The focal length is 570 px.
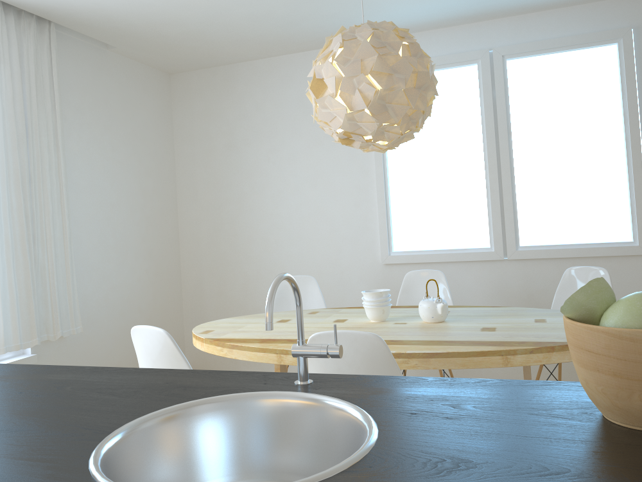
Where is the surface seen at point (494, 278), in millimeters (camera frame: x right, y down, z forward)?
(1299, 280, 4295)

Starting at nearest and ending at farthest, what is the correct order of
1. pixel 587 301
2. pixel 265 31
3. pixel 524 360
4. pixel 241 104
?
pixel 587 301
pixel 524 360
pixel 265 31
pixel 241 104

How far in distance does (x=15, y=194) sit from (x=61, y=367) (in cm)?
246

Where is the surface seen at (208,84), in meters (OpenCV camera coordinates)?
(-1.01, -1.40, 5.02)

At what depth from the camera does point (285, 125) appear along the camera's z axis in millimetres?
4793

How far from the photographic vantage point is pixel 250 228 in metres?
4.95

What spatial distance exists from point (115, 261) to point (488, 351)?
3.11 metres

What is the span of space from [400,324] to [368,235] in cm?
182

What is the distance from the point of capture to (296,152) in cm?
477

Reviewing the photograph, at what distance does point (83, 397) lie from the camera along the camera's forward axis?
1091 mm

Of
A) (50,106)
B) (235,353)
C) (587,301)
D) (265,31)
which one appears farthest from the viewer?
(265,31)

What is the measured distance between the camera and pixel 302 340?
3.58 feet

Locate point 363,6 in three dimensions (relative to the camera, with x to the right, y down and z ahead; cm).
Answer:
(29, -159, 378)

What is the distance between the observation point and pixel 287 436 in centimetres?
101

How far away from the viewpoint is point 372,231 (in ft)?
15.1

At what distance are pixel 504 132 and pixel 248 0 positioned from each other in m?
2.06

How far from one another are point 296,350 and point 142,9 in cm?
323

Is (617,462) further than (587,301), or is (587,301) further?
(587,301)

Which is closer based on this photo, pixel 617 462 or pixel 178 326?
pixel 617 462

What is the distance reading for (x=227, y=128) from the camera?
4.98 meters

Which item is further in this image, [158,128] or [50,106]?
[158,128]

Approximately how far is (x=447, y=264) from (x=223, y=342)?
7.41 feet

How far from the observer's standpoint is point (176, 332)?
5108mm
